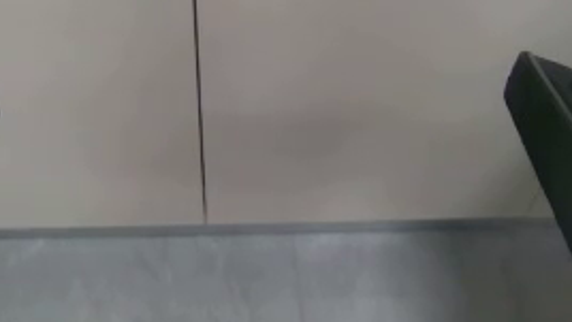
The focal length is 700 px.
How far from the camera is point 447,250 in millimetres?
988

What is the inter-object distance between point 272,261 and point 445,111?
0.35 meters

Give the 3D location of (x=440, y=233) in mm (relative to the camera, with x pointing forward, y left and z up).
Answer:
(1004, -210, -99)

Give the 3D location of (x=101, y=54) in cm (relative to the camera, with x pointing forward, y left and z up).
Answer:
(59.7, 16.5, 9.5)

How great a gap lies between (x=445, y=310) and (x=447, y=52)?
1.372ft

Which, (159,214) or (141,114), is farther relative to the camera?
(159,214)

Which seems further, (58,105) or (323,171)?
(323,171)

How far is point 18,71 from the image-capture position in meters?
0.60

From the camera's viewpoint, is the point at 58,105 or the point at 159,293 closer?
the point at 58,105

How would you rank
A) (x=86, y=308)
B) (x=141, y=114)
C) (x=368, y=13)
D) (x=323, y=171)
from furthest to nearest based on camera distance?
(x=86, y=308) → (x=323, y=171) → (x=141, y=114) → (x=368, y=13)

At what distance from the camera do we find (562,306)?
3.129 ft

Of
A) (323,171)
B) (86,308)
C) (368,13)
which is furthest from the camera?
(86,308)

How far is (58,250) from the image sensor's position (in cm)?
93.2

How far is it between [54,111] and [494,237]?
641 mm

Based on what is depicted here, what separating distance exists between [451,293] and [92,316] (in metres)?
0.47

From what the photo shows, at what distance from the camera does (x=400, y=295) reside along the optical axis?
942 mm

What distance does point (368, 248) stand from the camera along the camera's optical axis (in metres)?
0.98

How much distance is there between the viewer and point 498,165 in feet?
2.63

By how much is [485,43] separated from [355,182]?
0.23 meters

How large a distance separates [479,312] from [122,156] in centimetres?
51.1

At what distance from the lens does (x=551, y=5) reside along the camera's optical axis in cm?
60.8

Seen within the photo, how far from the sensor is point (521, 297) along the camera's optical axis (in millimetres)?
957

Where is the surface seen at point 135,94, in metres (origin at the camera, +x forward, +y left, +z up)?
(0.646, 0.144, 0.063)
